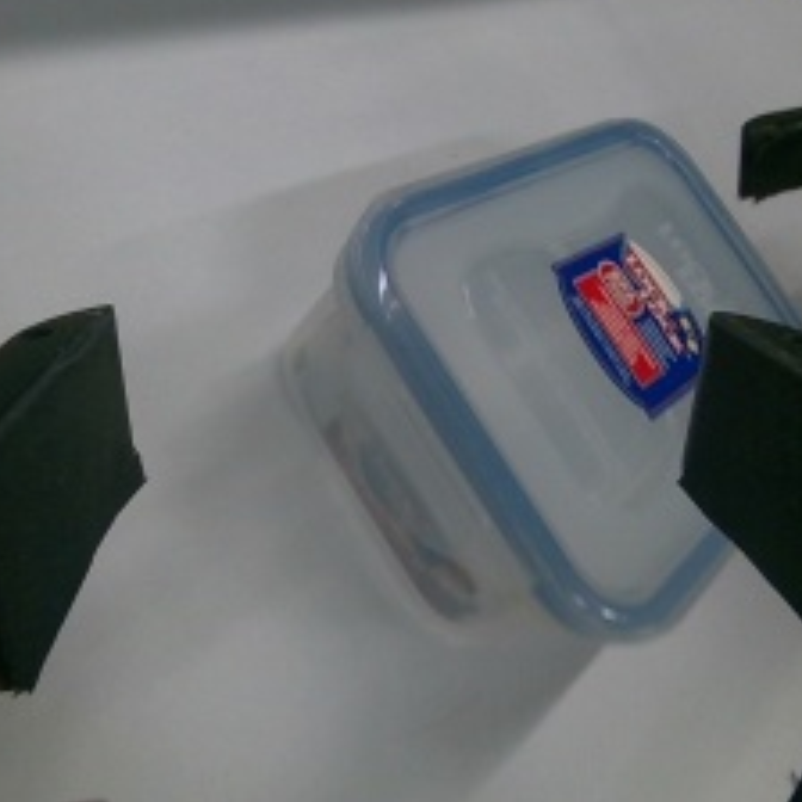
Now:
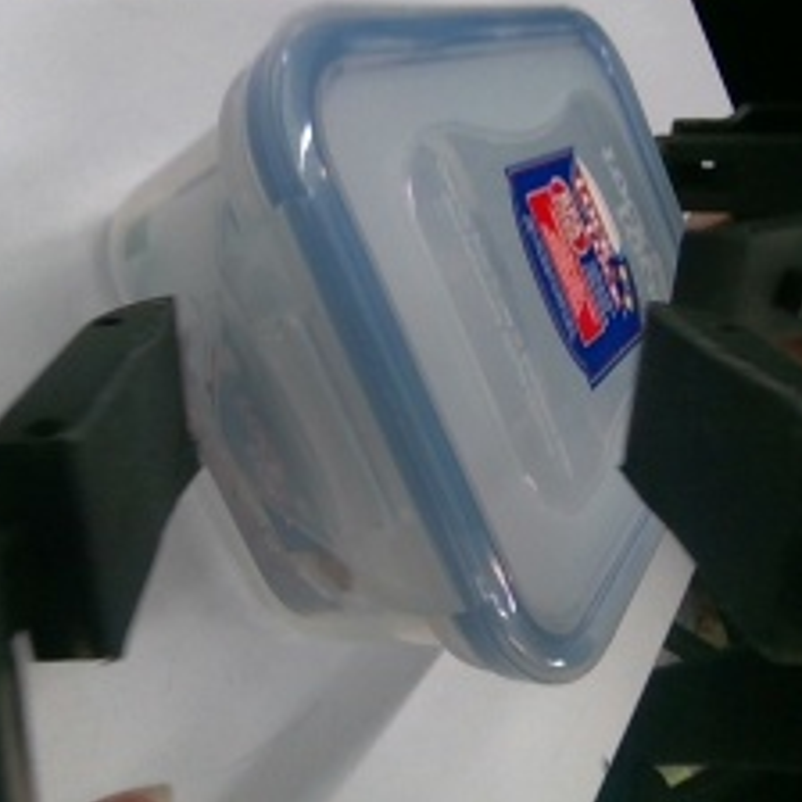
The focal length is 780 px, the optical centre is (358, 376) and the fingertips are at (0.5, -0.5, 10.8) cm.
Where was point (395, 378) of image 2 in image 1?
[462, 429]
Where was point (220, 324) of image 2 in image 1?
[355, 409]
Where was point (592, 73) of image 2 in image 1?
[648, 164]
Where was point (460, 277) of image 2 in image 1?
[514, 354]
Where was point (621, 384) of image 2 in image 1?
[680, 411]
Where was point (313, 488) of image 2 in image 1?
[429, 514]
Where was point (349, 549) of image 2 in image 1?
[462, 557]
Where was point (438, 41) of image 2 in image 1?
[486, 186]
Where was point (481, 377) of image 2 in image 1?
[537, 421]
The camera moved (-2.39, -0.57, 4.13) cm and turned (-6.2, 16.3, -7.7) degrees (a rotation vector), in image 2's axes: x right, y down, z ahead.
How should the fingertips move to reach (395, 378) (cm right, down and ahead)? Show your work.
Same point in image 1: (462, 429)
Lens distortion: small
Without the rotation = (462, 429) rotated by (6.2, -16.3, 7.7) degrees = (237, 343)
Shift in x = 237 - 395 = -158 px
Pixels from centre = 237 - 358 = -121 px
Depth = (focal length * move right - pixels from centre * move ahead) / shift = (780 * (-2.39) - (-121) * 4.13) / (-158) = (-1864.2 - (-499.73)) / (-158) = -1364.47 / (-158) = 8.6 cm
Right of the camera = (x - centre x) * depth / focal length = (395 - 358) * 8.6 / 780 = 0.4 cm
Down from the camera = (y - centre y) * depth / focal length = (378 - 376) * 8.6 / 780 = 0.0 cm
Offset = (right, down, depth) - fingertips = (0.4, 0.0, 8.6) - (0.5, -0.5, 10.8) = (-0.1, 0.5, -2.2) cm
Between the fingers? yes
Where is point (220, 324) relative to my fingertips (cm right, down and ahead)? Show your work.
Same point in image 1: (355, 409)
Lens distortion: small
Without the rotation = (355, 409) rotated by (6.2, -16.3, 7.7) degrees = (128, 308)
Shift in x = 128 - 220 = -92 px
Pixels from centre = 128 - 358 = -230 px
Depth = (focal length * move right - pixels from centre * move ahead) / shift = (780 * (-2.39) - (-230) * 4.13) / (-92) = (-1864.2 - (-949.9)) / (-92) = -914.3 / (-92) = 9.9 cm
Right of the camera = (x - centre x) * depth / focal length = (220 - 358) * 9.9 / 780 = -1.8 cm
Down from the camera = (y - centre y) * depth / focal length = (324 - 376) * 9.9 / 780 = -0.7 cm
Offset = (right, down, depth) - fingertips = (-1.8, -0.7, 9.9) - (0.5, -0.5, 10.8) = (-2.3, -0.2, -0.9) cm
Between the fingers? maybe
